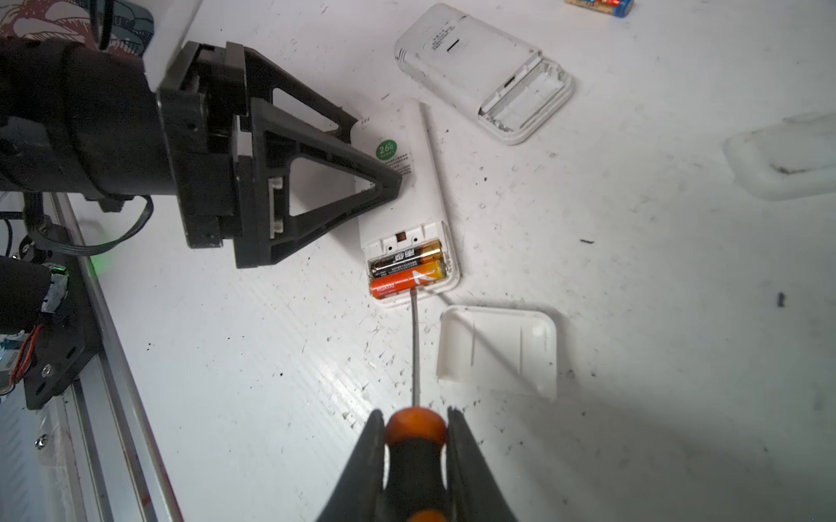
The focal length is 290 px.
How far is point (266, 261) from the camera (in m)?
0.136
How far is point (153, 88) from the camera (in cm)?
11.3
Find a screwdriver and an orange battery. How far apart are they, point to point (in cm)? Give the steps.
Screwdriver: pixel (416, 428), depth ~ 8.4 cm
Orange battery: pixel (425, 274), depth ~ 15.7 cm
Difference across the image ~ 3.7 cm
Depth difference = 15.7 - 8.4 = 7.3 cm
Straight-line distance = sqrt(difference across the image**2 + depth difference**2) = sqrt(3.7**2 + 7.3**2) = 8.2 cm
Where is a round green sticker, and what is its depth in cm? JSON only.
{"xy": [387, 147], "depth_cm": 19.0}
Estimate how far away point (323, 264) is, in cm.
20.0
